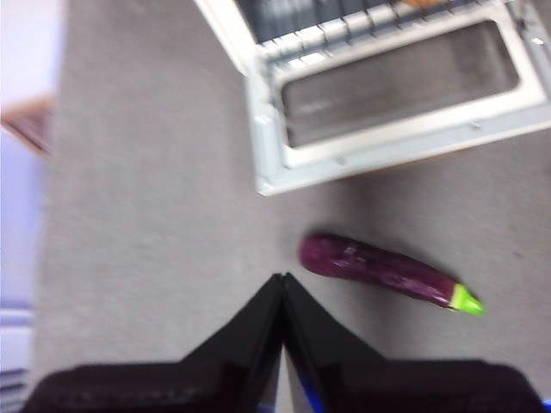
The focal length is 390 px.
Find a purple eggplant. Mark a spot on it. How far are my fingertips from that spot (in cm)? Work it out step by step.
Where the fingertips would meet: pixel (285, 300), depth ≈ 12.3 cm
Purple eggplant: pixel (379, 268), depth ≈ 35.2 cm
Ahead = object depth - fingertip depth = 35.2 - 12.3 = 22.9 cm
Right of the fingertips ≈ 8.6 cm
Down from the fingertips ≈ 2.6 cm
Total distance = √(ahead² + right² + down²) = √(22.9² + 8.6² + 2.6²) = 24.6 cm
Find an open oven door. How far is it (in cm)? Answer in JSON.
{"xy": [266, 155], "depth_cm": 40.0}
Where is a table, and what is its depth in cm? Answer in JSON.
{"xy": [130, 216], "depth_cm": 49.2}
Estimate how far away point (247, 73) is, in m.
0.452
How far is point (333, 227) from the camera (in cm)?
41.6
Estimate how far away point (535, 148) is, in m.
0.383
